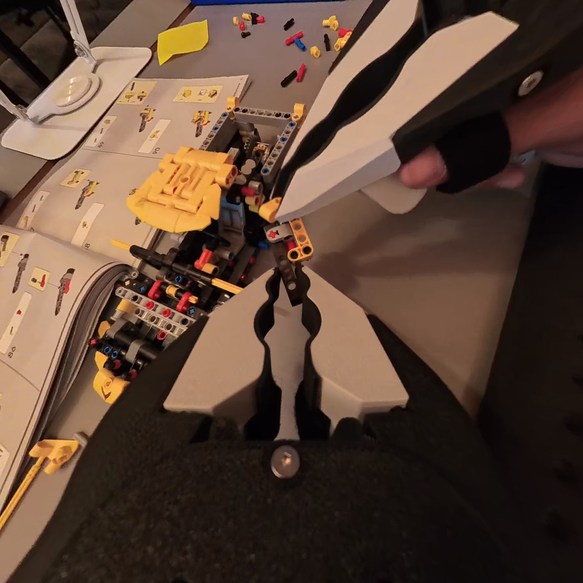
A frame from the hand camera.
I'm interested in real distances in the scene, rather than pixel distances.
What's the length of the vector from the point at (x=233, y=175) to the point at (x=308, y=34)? 288 mm
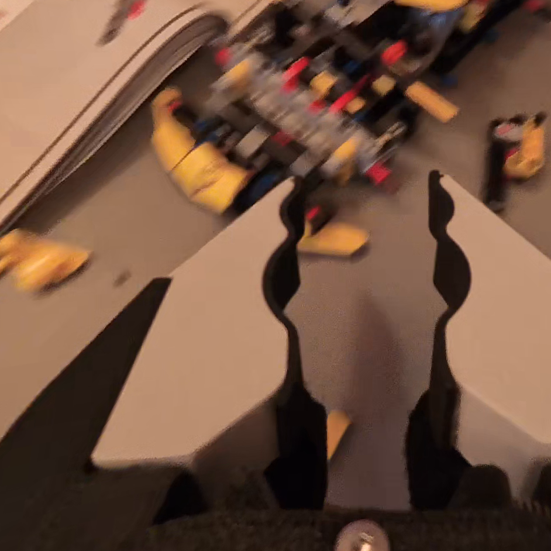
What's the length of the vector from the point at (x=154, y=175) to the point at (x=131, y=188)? 11 mm
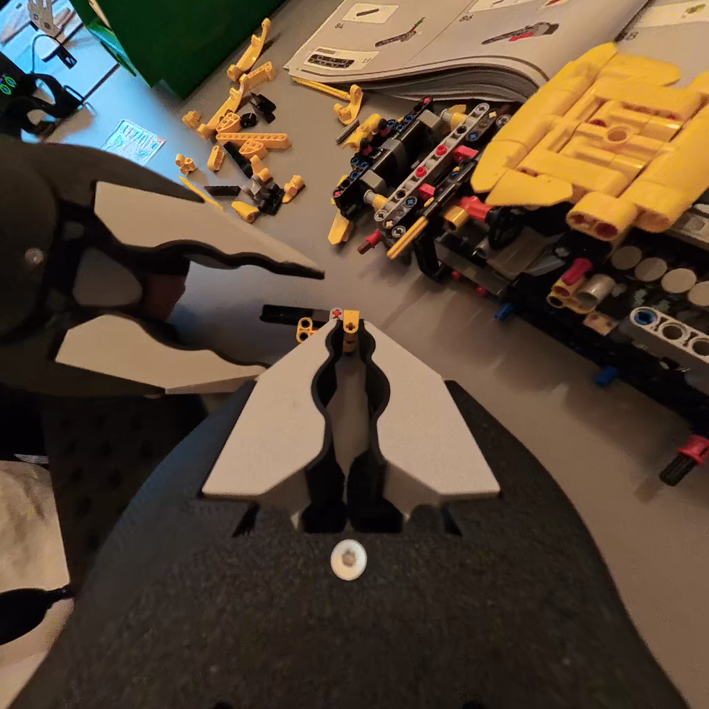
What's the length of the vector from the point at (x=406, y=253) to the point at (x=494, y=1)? 211 mm
